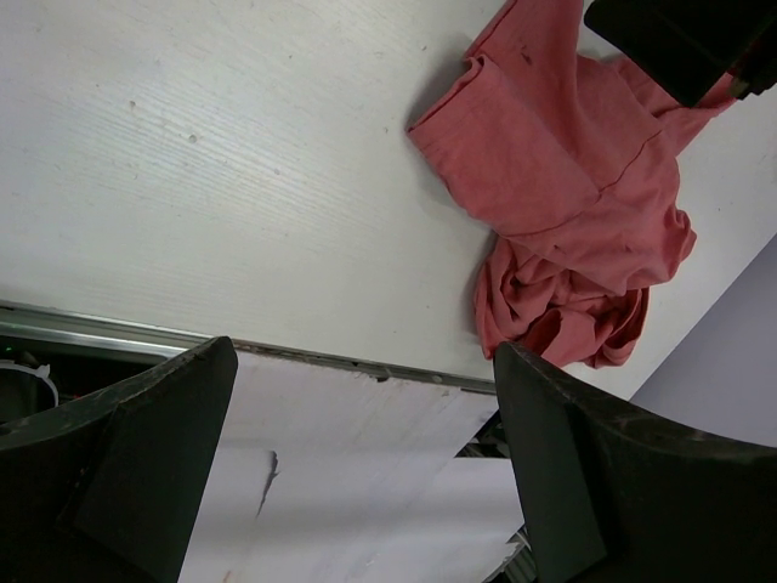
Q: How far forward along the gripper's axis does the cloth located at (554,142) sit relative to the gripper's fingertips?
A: 21.9 cm
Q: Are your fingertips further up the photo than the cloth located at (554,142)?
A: No
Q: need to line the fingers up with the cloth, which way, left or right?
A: Right
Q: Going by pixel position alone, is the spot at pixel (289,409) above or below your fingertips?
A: Below
